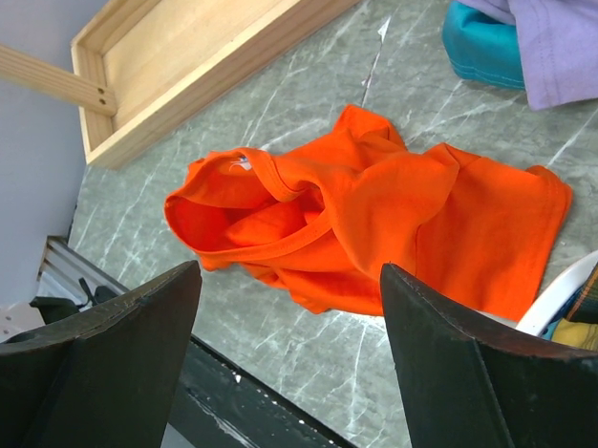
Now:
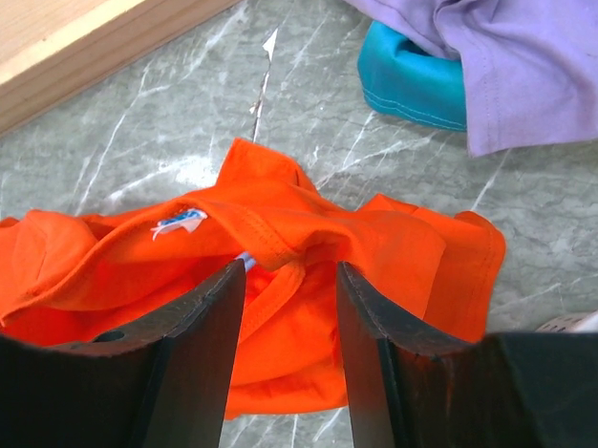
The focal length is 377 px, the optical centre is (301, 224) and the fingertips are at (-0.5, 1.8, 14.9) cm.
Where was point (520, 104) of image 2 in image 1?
[575, 58]
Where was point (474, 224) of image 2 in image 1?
[534, 173]
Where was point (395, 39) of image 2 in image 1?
[465, 12]
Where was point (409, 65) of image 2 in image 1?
[474, 33]
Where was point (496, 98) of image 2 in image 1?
[550, 55]
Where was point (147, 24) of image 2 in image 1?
[295, 23]
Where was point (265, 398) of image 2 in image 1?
[339, 297]
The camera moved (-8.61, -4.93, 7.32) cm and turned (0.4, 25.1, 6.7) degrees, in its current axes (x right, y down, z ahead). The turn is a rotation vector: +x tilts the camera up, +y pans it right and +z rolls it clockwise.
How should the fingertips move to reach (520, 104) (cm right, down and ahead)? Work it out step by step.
Match in image 1: (575, 58)
Lens distortion: small
Without the rotation = (575, 58) rotated by (-0.4, -25.1, -6.7) degrees = (357, 72)
Shift in x = 357 - 520 = -163 px
Pixels from centre = 357 - 301 = 56 px
Depth = (focal length · move right - pixels from centre · move ahead) / shift = (377 · (-8.61) - 56 · 7.32) / (-163) = (-3245.97 - 409.92) / (-163) = -3655.89 / (-163) = 22.4 cm
Right of the camera ≈ 13.1 cm
Down from the camera ≈ -7.3 cm
Offset = (right, down, depth) - fingertips = (13.1, -7.3, 22.4) - (-0.5, 1.8, 14.9) = (13.6, -9.1, 7.5) cm
Between the fingers? no
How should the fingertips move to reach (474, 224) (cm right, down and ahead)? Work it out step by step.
Match in image 1: (534, 173)
Lens distortion: small
Without the rotation = (534, 173) rotated by (-0.4, -25.1, -6.7) degrees = (339, 169)
Shift in x = 339 - 474 = -135 px
Pixels from centre = 339 - 301 = 38 px
Depth = (focal length · move right - pixels from centre · move ahead) / shift = (377 · (-8.61) - 38 · 7.32) / (-135) = (-3245.97 - 278.16) / (-135) = -3524.13 / (-135) = 26.1 cm
Right of the camera = (x - centre x) · depth / focal length = (474 - 301) · 26.1 / 377 = 12.0 cm
Down from the camera = (y - centre y) · depth / focal length = (224 - 224) · 26.1 / 377 = 0.0 cm
Offset = (right, down, depth) - fingertips = (12.0, 0.0, 26.1) - (-0.5, 1.8, 14.9) = (12.5, -1.8, 11.2) cm
Between the fingers? no
